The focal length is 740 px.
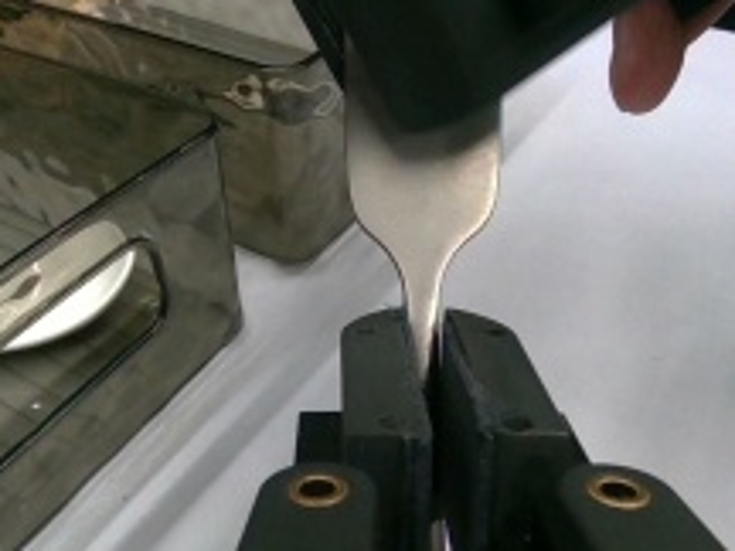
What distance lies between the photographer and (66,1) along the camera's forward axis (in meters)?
0.435

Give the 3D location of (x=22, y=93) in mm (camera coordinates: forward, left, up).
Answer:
(244, 113, 59)

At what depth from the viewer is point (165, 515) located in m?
0.195

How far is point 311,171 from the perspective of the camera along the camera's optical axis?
0.824 ft

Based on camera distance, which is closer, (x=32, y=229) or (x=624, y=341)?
(x=624, y=341)

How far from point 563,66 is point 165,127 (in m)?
0.241

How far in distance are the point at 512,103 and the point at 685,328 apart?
0.152 metres

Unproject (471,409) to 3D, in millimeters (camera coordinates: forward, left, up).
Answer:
(82, -12, -15)

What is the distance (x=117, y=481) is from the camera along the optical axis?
7.98 inches

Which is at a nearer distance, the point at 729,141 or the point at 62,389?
the point at 62,389

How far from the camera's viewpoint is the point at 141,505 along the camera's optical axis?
19.7 cm

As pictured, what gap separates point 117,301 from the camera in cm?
23.1

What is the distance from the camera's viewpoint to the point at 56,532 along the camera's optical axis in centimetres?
19.1

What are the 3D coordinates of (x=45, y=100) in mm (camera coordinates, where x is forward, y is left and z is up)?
(239, 103, 56)

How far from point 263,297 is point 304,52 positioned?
7.21 inches

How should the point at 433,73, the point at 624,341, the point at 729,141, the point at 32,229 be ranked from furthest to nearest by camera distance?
the point at 729,141, the point at 32,229, the point at 624,341, the point at 433,73

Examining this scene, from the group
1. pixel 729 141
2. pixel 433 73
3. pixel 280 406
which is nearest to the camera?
pixel 433 73

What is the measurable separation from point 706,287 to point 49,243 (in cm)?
21.9

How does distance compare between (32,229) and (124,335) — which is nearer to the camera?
(124,335)

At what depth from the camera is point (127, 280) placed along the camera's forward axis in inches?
9.02

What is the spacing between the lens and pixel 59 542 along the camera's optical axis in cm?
18.8

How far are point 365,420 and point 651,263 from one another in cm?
22.3

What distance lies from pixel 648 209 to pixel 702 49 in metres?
0.152
